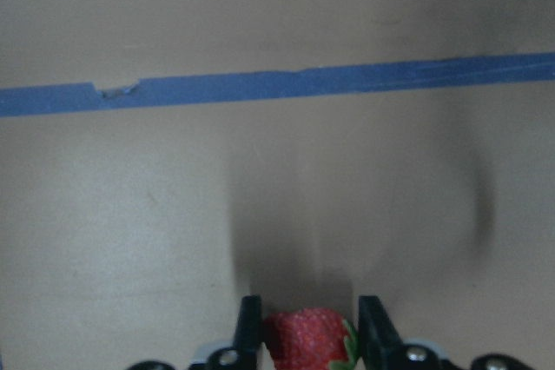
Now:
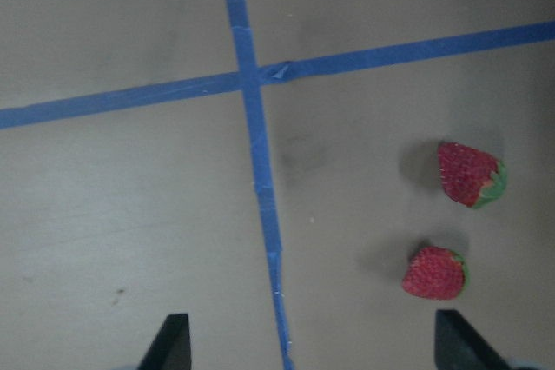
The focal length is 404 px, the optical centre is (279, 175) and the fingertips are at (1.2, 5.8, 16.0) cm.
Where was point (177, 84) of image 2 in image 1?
[517, 60]
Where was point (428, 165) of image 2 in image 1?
out of view
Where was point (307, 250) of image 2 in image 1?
out of view
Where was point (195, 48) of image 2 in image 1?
[552, 11]
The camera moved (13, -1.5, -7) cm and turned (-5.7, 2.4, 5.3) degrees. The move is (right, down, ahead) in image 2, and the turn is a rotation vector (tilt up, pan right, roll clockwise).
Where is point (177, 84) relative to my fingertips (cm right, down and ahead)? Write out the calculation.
Match in image 1: (517, 60)
Lens distortion: small
Without the rotation = (517, 60) rotated by (5.7, -2.4, -5.3) degrees = (489, -3)
Shift in x = 489 − 177 = 312 px
Pixels from centre = 489 − 279 = 210 px
Depth = (focal length × move right − pixels from centre × move ahead) / shift = (404 × 13 − 210 × (-7)) / 312 = (5252 − (-1470)) / 312 = 6722 / 312 = 21.5 cm
Right of the camera = (x − centre x) × depth / focal length = (177 − 279) × 21.5 / 404 = -5.4 cm
Down from the camera = (y − centre y) × depth / focal length = (84 − 175) × 21.5 / 404 = -4.8 cm
From the fingertips = (right, down, depth) − fingertips = (-5.4, -4.8, 21.5) − (1.2, 5.8, 16.0) = (-6.6, -10.6, 5.5) cm
Is that point where the fingertips would close? no
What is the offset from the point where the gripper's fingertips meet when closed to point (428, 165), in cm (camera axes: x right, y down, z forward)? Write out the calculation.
Match in image 1: out of view, so can't triangulate
Estimated depth ≈ 23.6 cm
Right of the camera = (x − centre x) × depth / focal length = (428 − 279) × 23.6 / 404 = 8.7 cm
Down from the camera = (y − centre y) × depth / focal length = (165 − 175) × 23.6 / 404 = -0.6 cm
From the fingertips = (right, down, depth) − fingertips = (8.7, -0.6, 23.6) − (1.2, 5.8, 16.0) = (7.5, -6.4, 7.6) cm
Is that point where the fingertips would close? no
